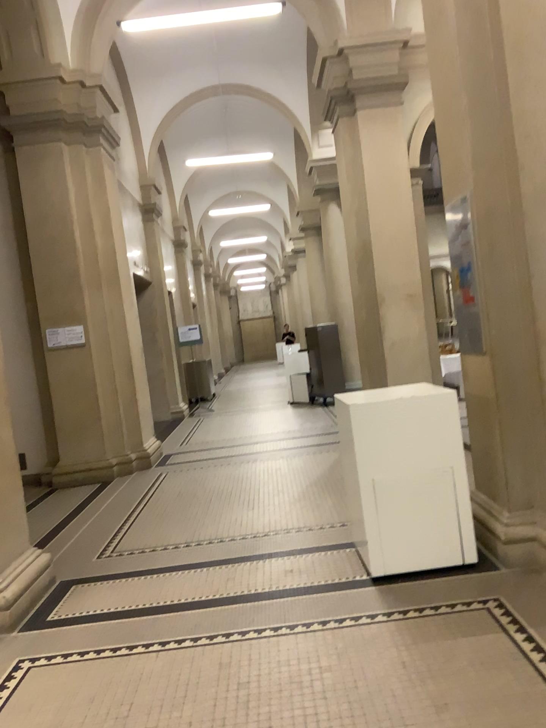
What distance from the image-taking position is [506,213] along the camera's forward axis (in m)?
3.27

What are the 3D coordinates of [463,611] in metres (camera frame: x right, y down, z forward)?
(0.90, 1.19, 2.88)

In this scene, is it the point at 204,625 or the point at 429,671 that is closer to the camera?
the point at 429,671

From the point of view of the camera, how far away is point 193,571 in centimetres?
380

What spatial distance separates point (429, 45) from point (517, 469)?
2.60 metres

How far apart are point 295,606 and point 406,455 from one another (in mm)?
998

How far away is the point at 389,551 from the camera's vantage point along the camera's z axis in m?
3.36

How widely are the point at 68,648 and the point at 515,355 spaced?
276cm

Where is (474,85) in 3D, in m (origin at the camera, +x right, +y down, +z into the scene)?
(1.09, -1.50, 3.29)

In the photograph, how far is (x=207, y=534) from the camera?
14.6 feet

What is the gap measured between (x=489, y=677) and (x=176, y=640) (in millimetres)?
1448

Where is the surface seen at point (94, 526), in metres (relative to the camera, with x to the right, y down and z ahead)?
(-1.46, 1.33, 4.91)

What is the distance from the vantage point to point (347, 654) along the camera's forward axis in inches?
104

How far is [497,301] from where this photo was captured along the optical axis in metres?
3.36

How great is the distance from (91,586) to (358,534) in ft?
5.57

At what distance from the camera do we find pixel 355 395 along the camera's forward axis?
3.46 meters

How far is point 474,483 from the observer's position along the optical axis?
12.1ft

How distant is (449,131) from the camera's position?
137 inches

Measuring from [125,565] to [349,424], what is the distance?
1.85 metres
